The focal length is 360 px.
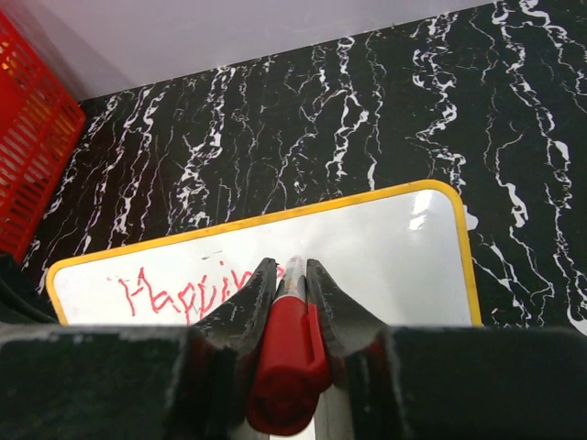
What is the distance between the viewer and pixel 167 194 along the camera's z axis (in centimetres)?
51.1

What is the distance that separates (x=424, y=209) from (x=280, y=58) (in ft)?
1.55

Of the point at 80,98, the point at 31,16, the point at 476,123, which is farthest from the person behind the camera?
the point at 80,98

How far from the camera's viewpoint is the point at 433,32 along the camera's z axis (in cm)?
51.7

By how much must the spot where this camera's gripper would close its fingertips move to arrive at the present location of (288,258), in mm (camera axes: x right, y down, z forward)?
(-4, 3, 88)

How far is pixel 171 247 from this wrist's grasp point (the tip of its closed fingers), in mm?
130

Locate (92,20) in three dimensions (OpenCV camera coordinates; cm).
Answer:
(-32.8, -32.6, 56.9)

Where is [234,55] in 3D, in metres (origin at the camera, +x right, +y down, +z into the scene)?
(-0.108, -0.291, 0.617)

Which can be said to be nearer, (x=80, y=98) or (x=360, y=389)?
(x=360, y=389)

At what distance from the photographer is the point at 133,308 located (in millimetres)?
259

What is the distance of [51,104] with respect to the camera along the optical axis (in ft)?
1.94

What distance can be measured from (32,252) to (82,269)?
1.201ft

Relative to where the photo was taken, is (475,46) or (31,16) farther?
(31,16)

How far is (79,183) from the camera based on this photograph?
1.917 feet

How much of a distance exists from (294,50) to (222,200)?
0.30 m

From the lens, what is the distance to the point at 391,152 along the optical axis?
1.418ft

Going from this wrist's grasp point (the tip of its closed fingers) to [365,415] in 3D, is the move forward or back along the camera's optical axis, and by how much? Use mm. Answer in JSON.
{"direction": "back", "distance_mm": 105}

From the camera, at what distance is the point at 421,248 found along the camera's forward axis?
0.22m

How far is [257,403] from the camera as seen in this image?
67 millimetres

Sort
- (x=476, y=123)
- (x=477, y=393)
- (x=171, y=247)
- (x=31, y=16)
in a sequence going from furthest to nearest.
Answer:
(x=31, y=16) > (x=476, y=123) > (x=171, y=247) > (x=477, y=393)

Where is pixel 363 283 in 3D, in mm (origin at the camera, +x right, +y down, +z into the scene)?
(43, 39, 233)

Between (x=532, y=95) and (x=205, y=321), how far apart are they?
1.556 feet

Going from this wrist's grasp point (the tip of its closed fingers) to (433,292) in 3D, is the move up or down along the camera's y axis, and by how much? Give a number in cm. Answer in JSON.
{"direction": "down", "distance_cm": 2.4}

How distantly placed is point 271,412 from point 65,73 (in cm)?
79.8

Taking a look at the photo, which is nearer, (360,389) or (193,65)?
(360,389)

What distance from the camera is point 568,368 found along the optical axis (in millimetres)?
31

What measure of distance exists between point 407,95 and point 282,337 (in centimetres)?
46.2
